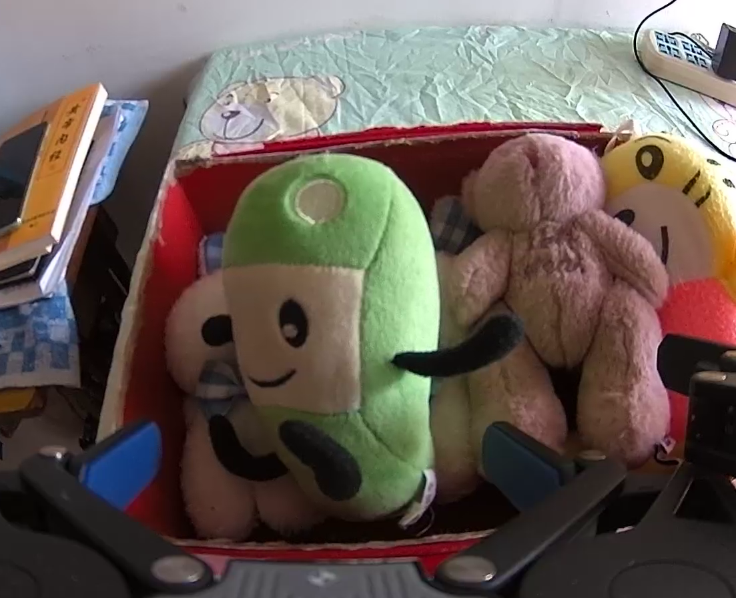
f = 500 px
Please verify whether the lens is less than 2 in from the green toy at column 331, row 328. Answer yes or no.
No

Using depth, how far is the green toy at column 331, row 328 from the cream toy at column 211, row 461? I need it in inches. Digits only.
3.8

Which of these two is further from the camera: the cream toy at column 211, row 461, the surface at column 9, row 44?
surface at column 9, row 44

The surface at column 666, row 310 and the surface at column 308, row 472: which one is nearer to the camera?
surface at column 308, row 472

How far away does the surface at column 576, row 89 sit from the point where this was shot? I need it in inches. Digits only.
19.4

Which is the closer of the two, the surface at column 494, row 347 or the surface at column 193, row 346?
surface at column 494, row 347

